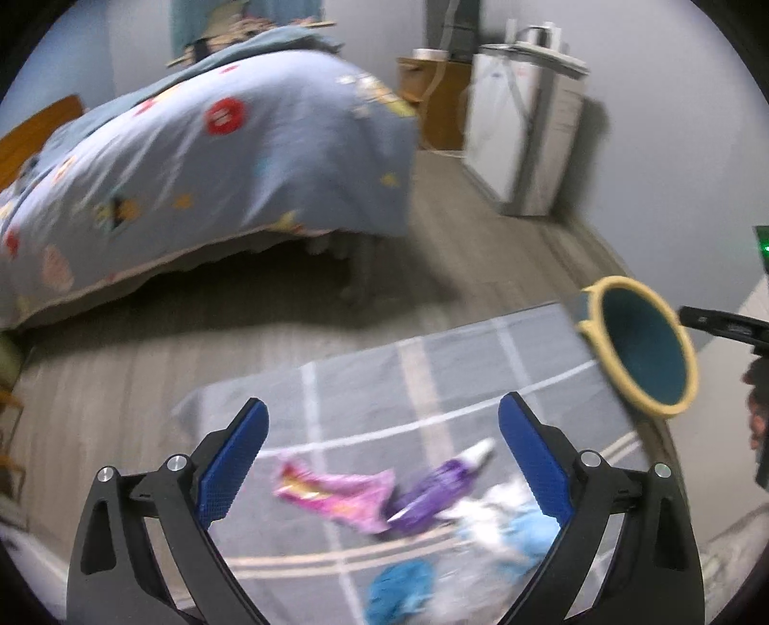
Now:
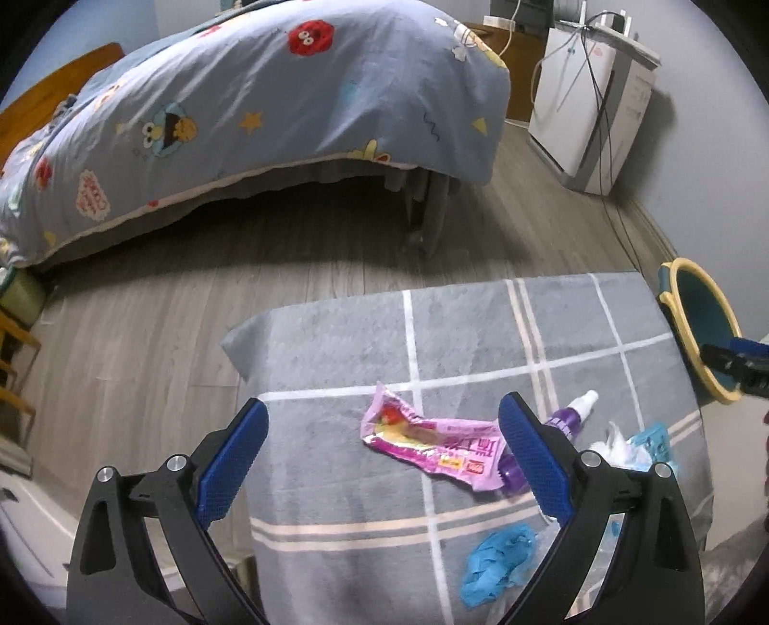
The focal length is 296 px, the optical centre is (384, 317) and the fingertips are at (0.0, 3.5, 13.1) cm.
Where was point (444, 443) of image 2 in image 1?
[340, 493]
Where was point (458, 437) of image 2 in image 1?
[346, 489]
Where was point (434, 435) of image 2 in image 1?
[327, 487]
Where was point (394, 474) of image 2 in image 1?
[304, 518]
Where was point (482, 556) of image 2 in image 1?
[380, 586]
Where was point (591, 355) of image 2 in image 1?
[488, 402]
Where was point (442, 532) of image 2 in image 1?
[350, 565]
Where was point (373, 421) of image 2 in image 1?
[282, 477]
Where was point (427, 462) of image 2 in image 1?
[328, 509]
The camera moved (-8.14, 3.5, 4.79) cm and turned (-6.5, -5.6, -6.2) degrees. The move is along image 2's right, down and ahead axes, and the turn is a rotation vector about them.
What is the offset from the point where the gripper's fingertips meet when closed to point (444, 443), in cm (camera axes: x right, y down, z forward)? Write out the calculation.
In image 1: (340, 493)
Lens distortion: too large to triangulate
Depth by eye ≈ 20.9 cm
Right of the camera ≈ 4.6 cm
Down from the camera ≈ 9.7 cm
From the fingertips = (right, down, depth) - fingertips = (4.6, 9.7, 20.9) - (0.0, 3.5, 13.1) = (4.6, 6.2, 7.8) cm
Between the fingers? no
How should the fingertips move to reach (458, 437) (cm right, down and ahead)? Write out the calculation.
In image 1: (346, 489)
Lens distortion: too large to triangulate
Depth by eye ≈ 20.4 cm
Right of the camera ≈ 5.6 cm
Down from the camera ≈ 9.0 cm
From the fingertips = (right, down, depth) - fingertips = (5.6, 9.0, 20.4) - (0.0, 3.5, 13.1) = (5.6, 5.5, 7.3) cm
Between the fingers? no
